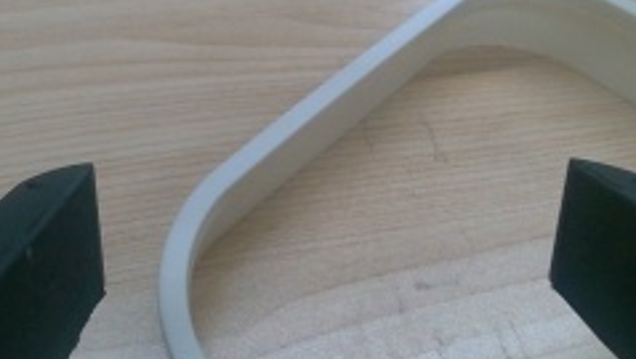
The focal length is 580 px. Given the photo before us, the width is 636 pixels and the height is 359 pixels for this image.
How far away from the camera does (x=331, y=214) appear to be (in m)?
0.17

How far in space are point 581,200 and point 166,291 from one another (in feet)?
0.26

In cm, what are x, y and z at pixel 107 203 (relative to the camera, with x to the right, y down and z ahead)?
(-6.2, 0.7, 16.5)

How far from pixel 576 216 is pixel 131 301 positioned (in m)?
0.11

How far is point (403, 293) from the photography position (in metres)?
0.16

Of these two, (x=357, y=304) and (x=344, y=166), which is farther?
(x=344, y=166)

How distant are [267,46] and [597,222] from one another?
140 mm

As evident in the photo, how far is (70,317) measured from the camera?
0.277 ft

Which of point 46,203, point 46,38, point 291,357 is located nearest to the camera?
point 46,203

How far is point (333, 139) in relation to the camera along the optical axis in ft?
0.60

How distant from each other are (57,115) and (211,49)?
0.190 ft

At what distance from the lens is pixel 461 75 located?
0.680 feet

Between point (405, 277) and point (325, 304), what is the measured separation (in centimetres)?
2.4

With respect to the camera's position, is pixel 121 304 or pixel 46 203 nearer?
pixel 46 203

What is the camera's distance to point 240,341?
0.15m

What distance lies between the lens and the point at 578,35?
201 mm

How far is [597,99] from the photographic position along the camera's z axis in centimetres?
20.7

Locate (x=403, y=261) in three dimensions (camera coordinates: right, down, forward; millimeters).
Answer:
(23, 23, 165)

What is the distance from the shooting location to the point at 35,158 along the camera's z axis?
171 mm

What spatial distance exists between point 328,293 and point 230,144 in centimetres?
5.6

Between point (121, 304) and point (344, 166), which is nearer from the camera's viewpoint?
point (121, 304)

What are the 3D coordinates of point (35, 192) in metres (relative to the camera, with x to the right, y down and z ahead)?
(-0.042, 0.002, 0.083)

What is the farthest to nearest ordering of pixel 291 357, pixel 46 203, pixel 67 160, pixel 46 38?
pixel 46 38
pixel 67 160
pixel 291 357
pixel 46 203
